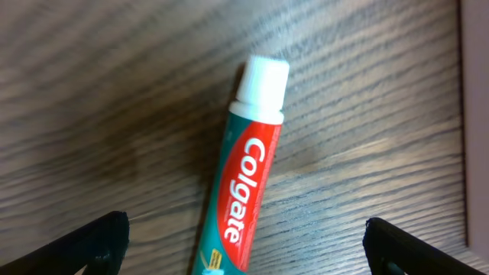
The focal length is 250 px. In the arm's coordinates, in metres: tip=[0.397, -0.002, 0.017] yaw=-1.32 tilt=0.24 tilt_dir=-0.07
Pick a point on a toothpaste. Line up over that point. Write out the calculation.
Toothpaste: pixel (252, 134)
Going straight down, the gripper lands at: (241, 216)
Offset right in the picture ≈ 0.004 m
Offset up in the picture ≈ 0.035 m
Picture right, in the arm's axes = (cos(yaw), sin(yaw)) = (cos(-1.32), sin(-1.32)) = (0.248, -0.969)
Picture up, in the arm's axes = (-sin(yaw), cos(yaw)) = (0.969, 0.248)
Move = offset right · picture right + offset up · picture up = 0.004 · (0.248, -0.969) + 0.035 · (0.969, 0.248) = (0.035, 0.005) m
Target = tip + move = (0.397, -0.002) + (0.035, 0.005) = (0.432, 0.003) m
Distance to move = √(0.035² + 0.005²) = 0.035 m
Lined up before moving (within 0.02 m)? 0.035 ≥ 0.02, so no
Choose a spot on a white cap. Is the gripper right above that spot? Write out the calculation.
White cap: pixel (263, 79)
Going straight down, the gripper lands at: (241, 216)
Offset right in the picture ≈ 0.008 m
Offset up in the picture ≈ 0.055 m
Picture right, in the arm's axes = (cos(yaw), sin(yaw)) = (cos(-1.32), sin(-1.32)) = (0.248, -0.969)
Picture up, in the arm's axes = (-sin(yaw), cos(yaw)) = (0.969, 0.248)
Move = offset right · picture right + offset up · picture up = 0.008 · (0.248, -0.969) + 0.055 · (0.969, 0.248) = (0.055, 0.006) m
Target = tip + move = (0.397, -0.002) + (0.055, 0.006) = (0.452, 0.004) m
Distance to move = √(0.055² + 0.006²) = 0.055 m
Lined up (within 0.02 m)? 0.055 ≥ 0.02, so no
